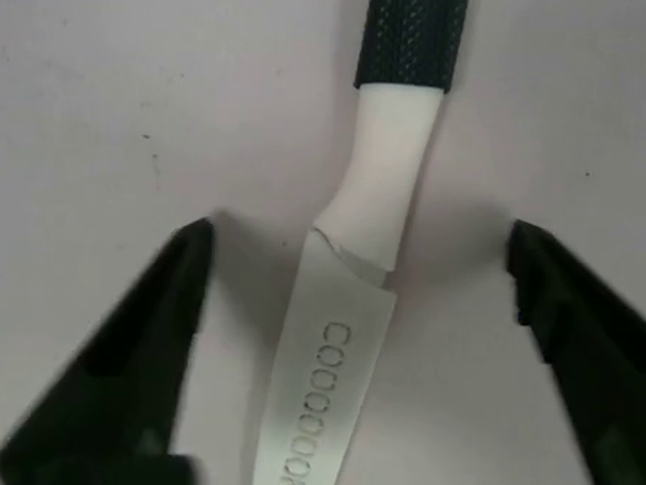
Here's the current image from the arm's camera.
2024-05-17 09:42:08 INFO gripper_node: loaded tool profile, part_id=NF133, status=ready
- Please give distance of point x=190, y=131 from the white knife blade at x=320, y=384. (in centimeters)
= 7.1
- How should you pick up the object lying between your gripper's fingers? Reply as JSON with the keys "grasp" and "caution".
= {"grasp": "the dark textured handle", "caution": "keep the edge and tip away from people"}
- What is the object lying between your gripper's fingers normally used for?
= Cutting things
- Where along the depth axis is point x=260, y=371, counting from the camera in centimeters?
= 12.8
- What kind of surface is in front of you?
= A plain, pale surface
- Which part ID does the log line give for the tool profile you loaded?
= The log line gives the part ID as NF133.
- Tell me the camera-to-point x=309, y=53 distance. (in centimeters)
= 10.3
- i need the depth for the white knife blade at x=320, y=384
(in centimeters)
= 12.5
